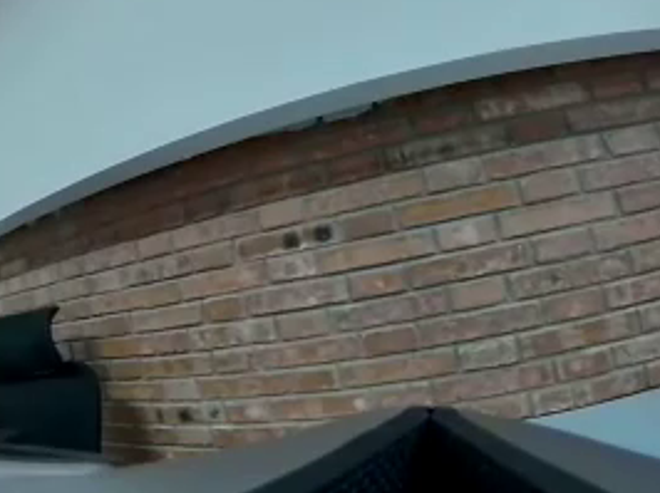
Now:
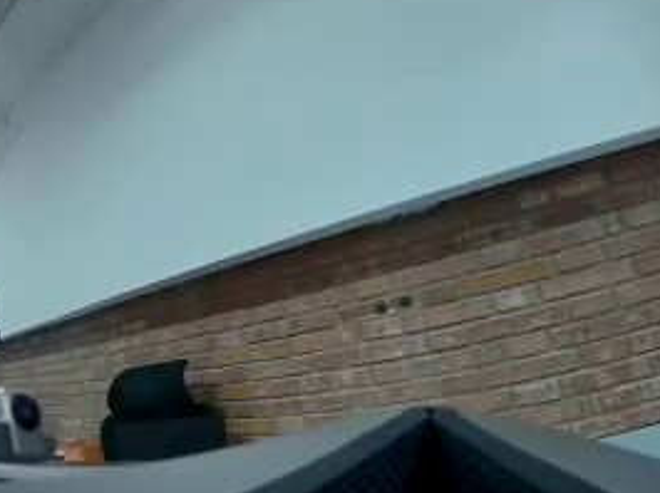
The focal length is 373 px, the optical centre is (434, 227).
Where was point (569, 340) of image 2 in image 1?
[531, 289]
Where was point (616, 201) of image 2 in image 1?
[597, 121]
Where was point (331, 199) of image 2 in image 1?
[229, 90]
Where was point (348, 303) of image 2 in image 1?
[250, 234]
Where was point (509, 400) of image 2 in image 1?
[453, 363]
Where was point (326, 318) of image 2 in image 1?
[221, 253]
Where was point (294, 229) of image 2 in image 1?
[179, 130]
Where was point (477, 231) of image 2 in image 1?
[421, 145]
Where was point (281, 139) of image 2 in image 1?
[177, 19]
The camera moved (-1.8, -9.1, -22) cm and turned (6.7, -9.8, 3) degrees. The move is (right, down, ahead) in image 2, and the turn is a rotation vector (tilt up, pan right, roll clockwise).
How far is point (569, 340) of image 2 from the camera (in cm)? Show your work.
Same point in image 1: (531, 289)
Lens distortion: too large to triangulate
Estimated depth ~ 86.3 cm
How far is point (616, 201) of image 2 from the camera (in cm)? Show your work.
Same point in image 1: (597, 121)
Lens distortion: too large to triangulate
Estimated depth ~ 88.3 cm
